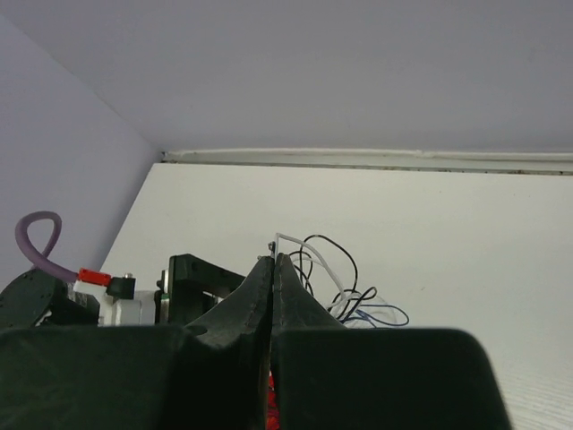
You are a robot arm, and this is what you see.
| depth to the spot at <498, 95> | 44.9 cm |
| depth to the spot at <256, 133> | 69.1 cm |
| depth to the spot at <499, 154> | 53.4 cm |
